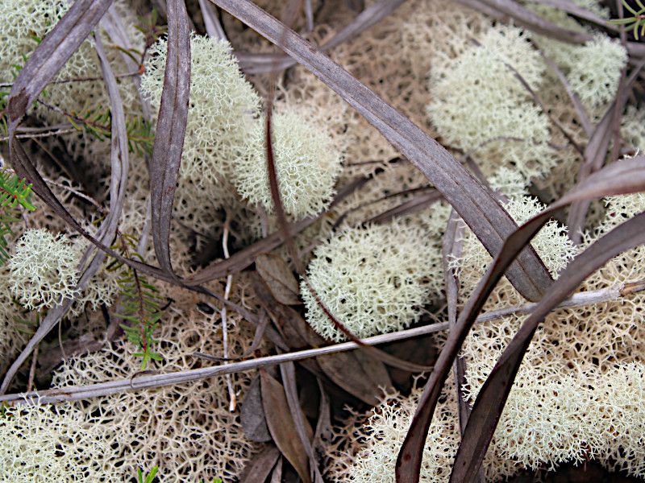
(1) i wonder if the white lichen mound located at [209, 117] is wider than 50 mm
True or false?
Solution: false
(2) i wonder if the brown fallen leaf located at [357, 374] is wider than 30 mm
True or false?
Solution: false
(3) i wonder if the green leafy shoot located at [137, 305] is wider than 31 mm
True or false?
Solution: false
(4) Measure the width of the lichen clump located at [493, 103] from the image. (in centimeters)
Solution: It's about 4.8 cm across.
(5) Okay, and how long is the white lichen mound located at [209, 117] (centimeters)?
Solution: That's around 6.1 cm.
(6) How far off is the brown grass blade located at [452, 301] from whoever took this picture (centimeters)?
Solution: About 30.5 cm.
